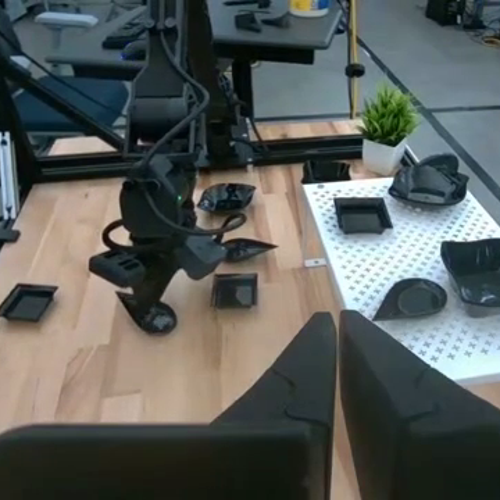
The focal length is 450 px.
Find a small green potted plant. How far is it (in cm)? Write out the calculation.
Position in the image: (389, 124)
Edges: (365, 167), (402, 92)
Size in the image = sqrt((402 - 365)**2 + (167 - 92)**2) = 84 px
Actual size ~ 15.0 cm
Distance = focal length * actual size / size in the image = 450 * 15.0 / 84 = 80.4 cm
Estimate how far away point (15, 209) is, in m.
0.772
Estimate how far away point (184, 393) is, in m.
0.518
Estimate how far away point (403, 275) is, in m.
0.471
